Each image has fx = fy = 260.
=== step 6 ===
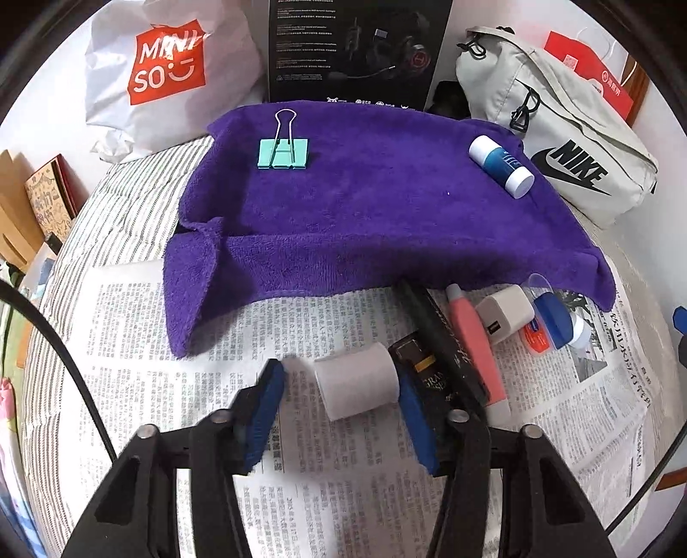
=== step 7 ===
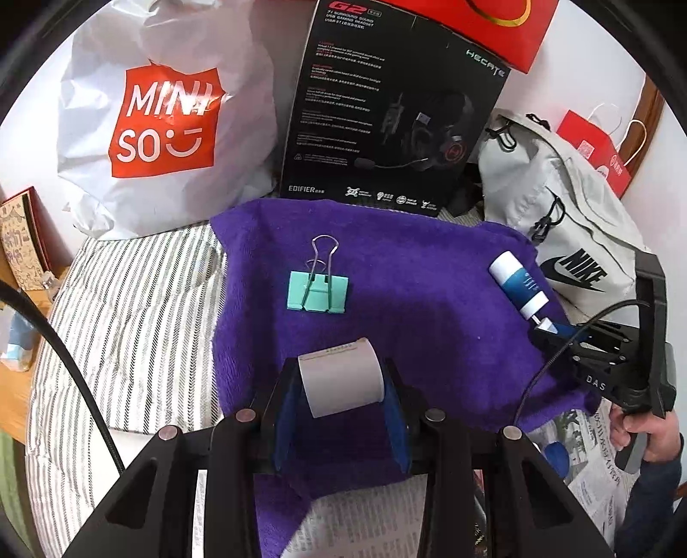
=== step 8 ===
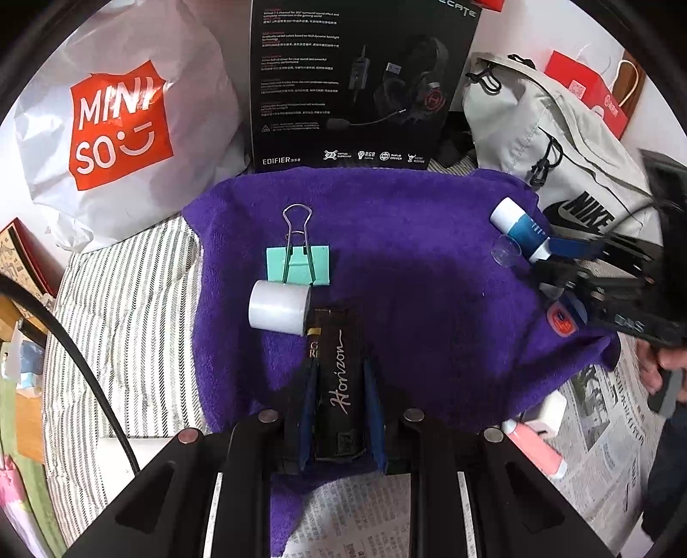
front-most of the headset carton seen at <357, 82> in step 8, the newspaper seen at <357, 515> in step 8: the newspaper
